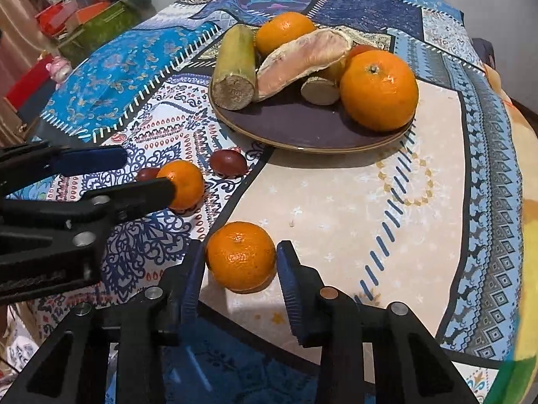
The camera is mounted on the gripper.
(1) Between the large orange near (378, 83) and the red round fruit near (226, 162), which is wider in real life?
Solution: the large orange
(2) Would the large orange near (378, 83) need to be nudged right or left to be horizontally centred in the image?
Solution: left
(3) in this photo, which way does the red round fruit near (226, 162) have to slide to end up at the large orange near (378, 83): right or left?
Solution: right
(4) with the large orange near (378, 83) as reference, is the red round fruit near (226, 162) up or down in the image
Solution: down
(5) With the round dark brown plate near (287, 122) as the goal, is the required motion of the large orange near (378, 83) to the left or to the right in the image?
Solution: left
